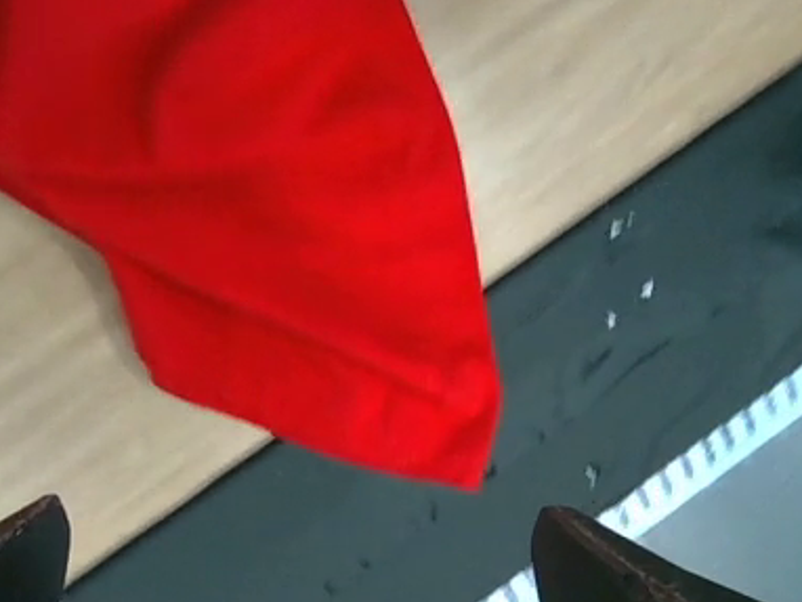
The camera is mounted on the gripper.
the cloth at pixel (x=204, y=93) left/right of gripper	left
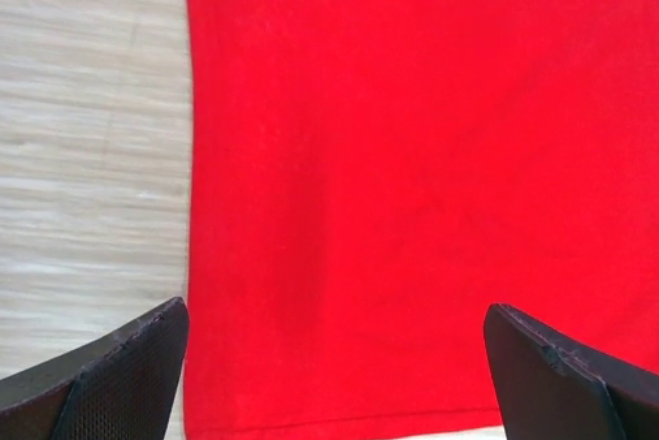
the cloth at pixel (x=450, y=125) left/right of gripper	right
